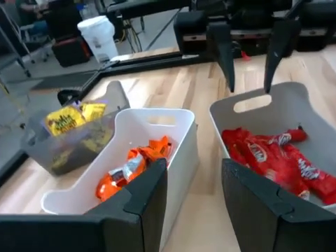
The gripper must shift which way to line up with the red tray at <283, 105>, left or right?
right
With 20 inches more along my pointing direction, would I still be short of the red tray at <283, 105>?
no
